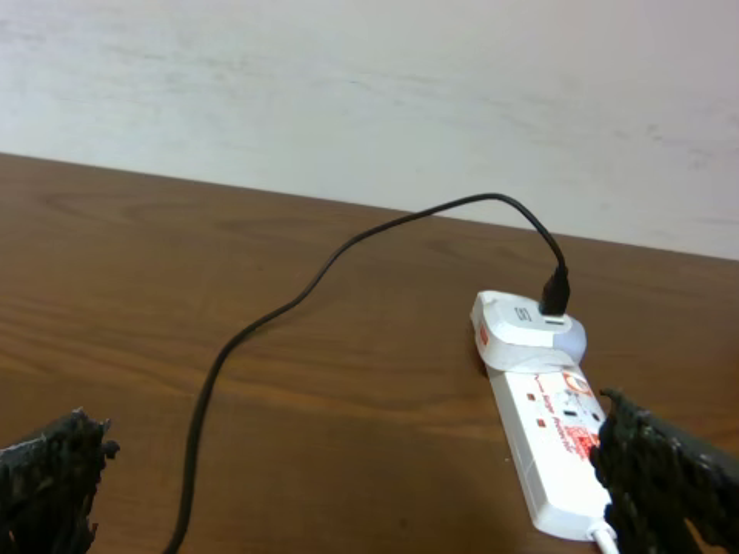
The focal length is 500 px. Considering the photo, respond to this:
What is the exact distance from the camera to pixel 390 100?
564 millimetres

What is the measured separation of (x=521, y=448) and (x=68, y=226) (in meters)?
0.441

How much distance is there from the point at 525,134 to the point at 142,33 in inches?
17.37

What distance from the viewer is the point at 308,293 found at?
0.426 meters

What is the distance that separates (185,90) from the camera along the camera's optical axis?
0.553 m

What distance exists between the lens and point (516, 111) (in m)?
0.572

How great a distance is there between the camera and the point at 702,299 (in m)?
0.519

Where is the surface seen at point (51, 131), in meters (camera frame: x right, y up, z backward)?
(-0.384, 0.176, -0.574)

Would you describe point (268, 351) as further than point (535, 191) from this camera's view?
No

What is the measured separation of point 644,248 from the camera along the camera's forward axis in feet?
2.003

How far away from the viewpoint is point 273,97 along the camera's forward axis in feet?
1.834

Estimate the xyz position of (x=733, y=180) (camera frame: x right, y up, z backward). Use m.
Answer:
(0.428, 0.114, -0.613)

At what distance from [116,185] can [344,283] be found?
313 mm

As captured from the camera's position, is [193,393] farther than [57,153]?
No

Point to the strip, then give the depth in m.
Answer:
[558, 451], 0.286 m

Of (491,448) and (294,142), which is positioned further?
(294,142)

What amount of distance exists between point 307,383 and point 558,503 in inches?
6.44

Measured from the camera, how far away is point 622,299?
0.499m
